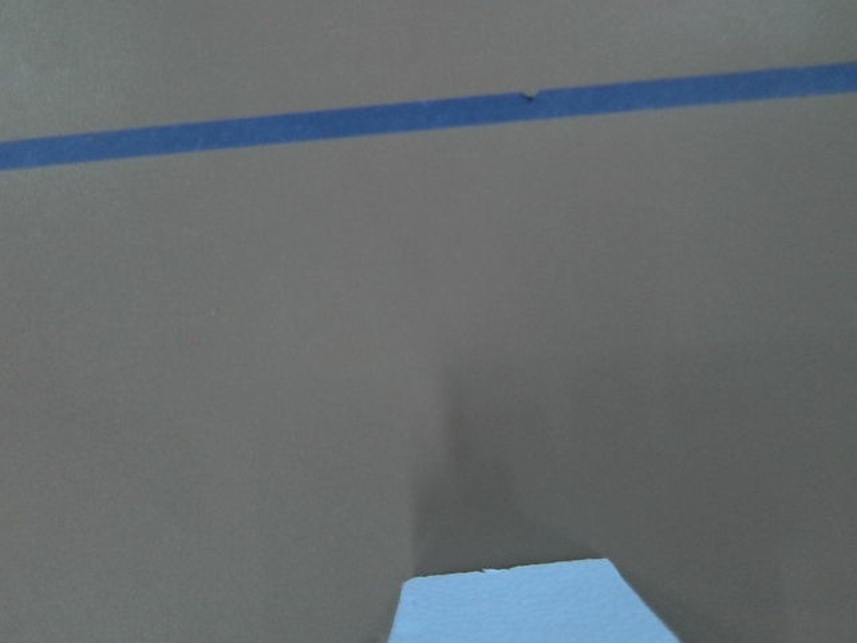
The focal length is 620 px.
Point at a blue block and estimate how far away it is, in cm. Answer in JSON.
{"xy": [579, 602], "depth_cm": 16.0}
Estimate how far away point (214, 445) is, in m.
0.198
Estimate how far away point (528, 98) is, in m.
0.207
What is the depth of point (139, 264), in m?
0.206
